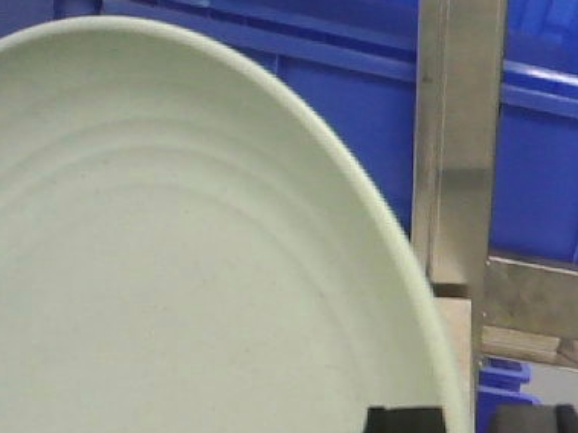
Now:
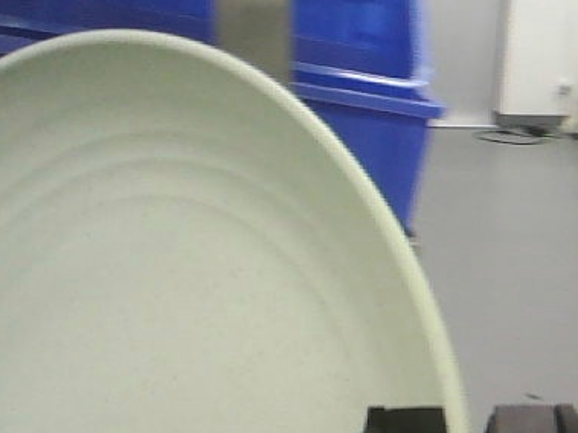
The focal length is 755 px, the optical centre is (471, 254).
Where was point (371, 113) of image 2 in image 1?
[576, 121]
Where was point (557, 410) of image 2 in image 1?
on the gripper
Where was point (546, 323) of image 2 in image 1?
out of view
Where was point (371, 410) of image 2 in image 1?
on the gripper
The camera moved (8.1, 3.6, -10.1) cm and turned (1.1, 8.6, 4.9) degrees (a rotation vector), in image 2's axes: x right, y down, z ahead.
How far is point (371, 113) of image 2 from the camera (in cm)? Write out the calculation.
Match in image 1: (576, 121)
Lens distortion: small
Without the rotation = (576, 121) rotated by (-1.1, -8.6, -4.9) degrees = (451, 133)
Parallax in x = 451 - 371 = 80 px
Pixels from centre = 451 - 471 = -20 px
Depth = (focal length · move right - pixels from centre · move ahead) / parallax = (755 · 8.1 - (-20) · (-10.1)) / 80 = (6115.5 - 202) / 80 = 5913.5 / 80 = 73.9 cm
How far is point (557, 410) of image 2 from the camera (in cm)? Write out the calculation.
Match in image 1: it moves with the camera, so can't triangulate
Depth ≈ 11.0 cm
